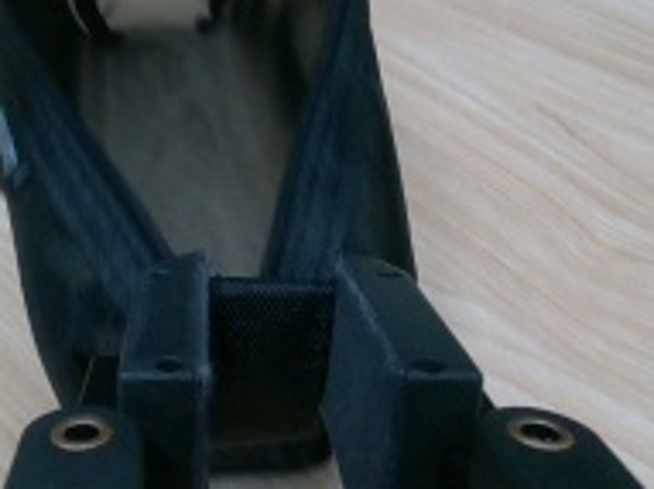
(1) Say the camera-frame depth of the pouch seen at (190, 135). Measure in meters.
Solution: 0.249m
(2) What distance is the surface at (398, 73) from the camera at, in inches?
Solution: 11.4in
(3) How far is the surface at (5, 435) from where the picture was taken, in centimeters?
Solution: 16.5cm
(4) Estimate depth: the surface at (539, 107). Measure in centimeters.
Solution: 28.2cm
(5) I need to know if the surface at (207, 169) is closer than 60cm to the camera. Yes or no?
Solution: yes
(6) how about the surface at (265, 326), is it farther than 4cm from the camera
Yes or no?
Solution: yes
